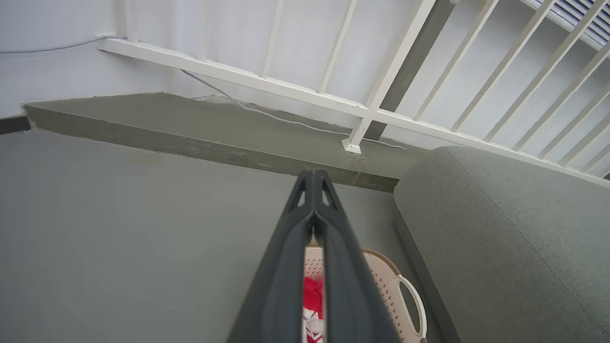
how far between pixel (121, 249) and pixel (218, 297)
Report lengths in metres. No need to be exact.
0.23

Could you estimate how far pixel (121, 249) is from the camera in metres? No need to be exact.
0.48

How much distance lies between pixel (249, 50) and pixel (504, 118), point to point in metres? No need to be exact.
1.07

